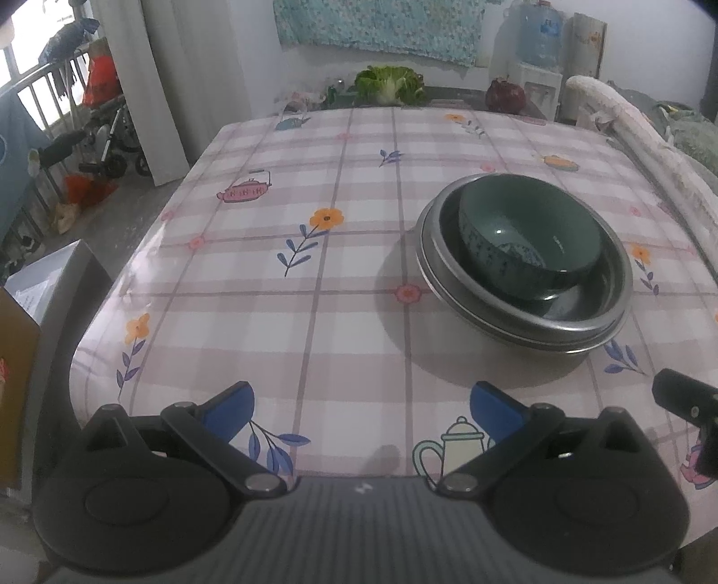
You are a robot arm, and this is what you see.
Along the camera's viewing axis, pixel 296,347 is 0.25 m out.
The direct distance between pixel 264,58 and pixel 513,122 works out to 1.73 m.
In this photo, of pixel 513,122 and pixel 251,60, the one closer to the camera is pixel 513,122.
